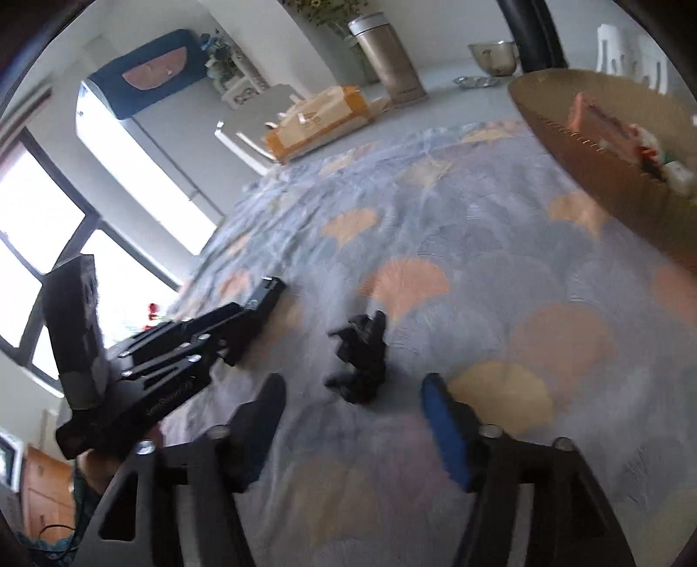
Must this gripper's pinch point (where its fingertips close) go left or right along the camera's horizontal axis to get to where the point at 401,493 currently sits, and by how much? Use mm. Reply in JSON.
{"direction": "right", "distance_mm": 21}

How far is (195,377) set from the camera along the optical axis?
12.7 cm

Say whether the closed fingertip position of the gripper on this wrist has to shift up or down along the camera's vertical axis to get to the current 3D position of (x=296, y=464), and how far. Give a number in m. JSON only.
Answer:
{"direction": "down", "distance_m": 0.049}

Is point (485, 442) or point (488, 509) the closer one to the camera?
point (488, 509)

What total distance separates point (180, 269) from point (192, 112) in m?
0.904

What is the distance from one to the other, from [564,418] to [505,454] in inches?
2.02

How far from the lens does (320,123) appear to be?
37.2cm

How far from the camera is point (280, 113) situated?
630 millimetres

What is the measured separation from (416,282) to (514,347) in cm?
7.1

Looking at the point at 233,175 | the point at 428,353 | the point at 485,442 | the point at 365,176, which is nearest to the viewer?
the point at 485,442

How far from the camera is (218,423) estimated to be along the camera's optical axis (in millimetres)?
171

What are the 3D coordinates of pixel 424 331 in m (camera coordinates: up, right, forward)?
(-0.012, 0.039, 0.140)

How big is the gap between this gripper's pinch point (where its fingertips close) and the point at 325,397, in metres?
0.026

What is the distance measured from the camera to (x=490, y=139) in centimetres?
20.6

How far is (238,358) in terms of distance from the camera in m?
0.194

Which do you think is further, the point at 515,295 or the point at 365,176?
the point at 365,176

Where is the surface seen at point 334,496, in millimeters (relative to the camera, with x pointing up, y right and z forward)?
(-93, -8, 110)

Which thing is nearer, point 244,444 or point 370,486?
point 244,444

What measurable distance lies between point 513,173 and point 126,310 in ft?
5.834

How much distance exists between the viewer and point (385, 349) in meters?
0.131

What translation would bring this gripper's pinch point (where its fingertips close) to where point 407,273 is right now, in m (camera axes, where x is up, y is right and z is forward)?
(0.059, 0.035, 0.037)

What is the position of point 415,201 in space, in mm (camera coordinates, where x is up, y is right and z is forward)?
(88, 52, 203)

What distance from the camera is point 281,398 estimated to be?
0.359 ft

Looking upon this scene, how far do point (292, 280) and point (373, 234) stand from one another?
7.7 centimetres

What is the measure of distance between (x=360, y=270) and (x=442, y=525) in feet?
0.535

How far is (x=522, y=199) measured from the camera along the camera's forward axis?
0.152 m

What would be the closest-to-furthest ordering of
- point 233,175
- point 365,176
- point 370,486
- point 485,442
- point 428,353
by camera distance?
point 485,442 < point 370,486 < point 428,353 < point 365,176 < point 233,175
